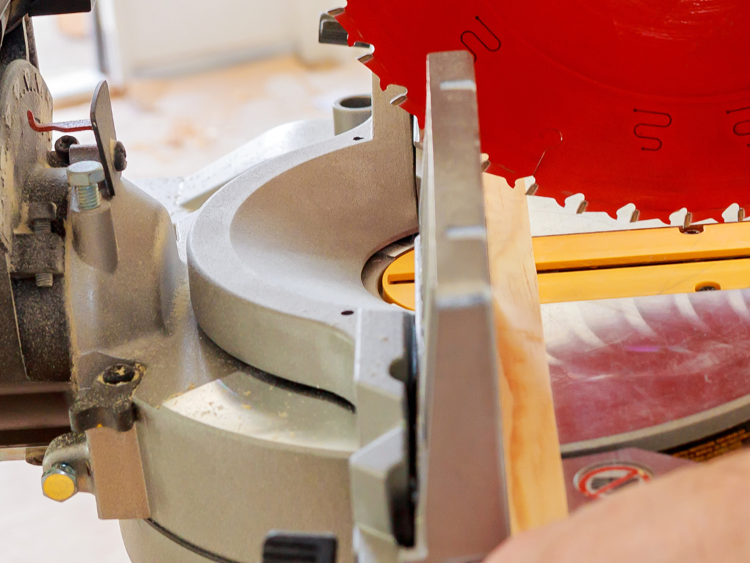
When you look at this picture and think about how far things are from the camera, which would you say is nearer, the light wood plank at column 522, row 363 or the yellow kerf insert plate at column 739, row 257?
the light wood plank
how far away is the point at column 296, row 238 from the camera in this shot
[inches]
approx. 34.5 inches
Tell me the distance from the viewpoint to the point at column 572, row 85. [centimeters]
approx. 79.0 centimeters
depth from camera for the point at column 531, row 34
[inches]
approx. 30.8 inches
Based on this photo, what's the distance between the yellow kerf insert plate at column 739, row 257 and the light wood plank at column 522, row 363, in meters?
approx. 0.150 meters
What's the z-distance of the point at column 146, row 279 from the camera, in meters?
approx. 0.820 meters
